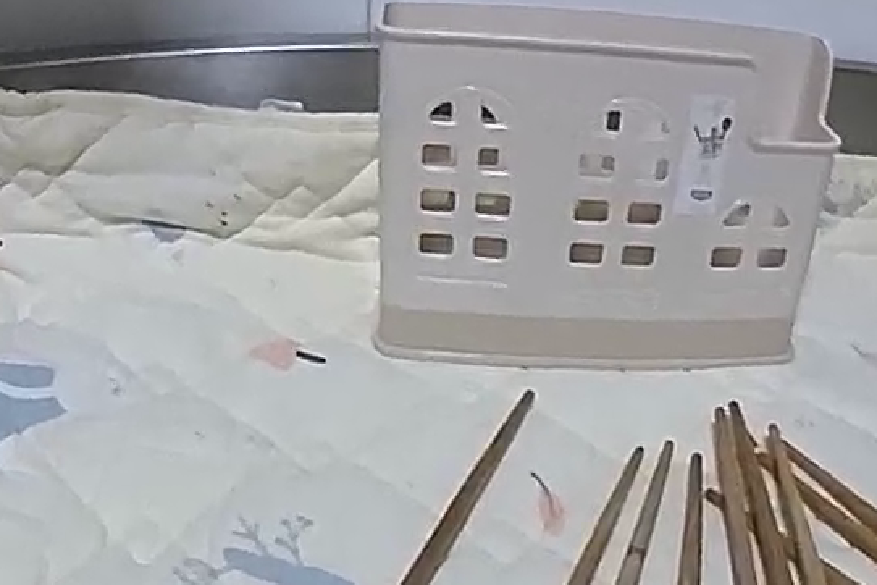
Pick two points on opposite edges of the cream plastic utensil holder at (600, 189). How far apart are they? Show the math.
Physical size ~ 15.5 cm
Opposite edges: (595, 365), (612, 15)
Size in pixels = sqrt((612 - 595)**2 + (365 - 15)**2) = 350 px
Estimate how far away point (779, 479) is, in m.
0.362
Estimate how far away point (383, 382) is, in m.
0.407
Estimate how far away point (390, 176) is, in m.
0.385
